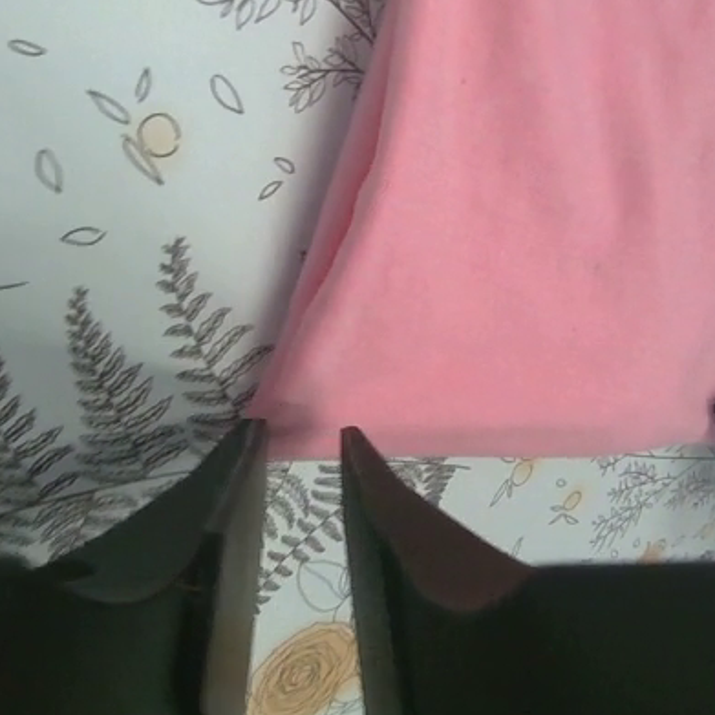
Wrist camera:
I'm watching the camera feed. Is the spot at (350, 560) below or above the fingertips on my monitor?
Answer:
below
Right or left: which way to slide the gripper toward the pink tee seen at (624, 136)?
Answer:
right
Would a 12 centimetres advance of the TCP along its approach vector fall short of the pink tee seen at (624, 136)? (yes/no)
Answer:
no
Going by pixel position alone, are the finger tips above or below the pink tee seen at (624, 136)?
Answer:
below
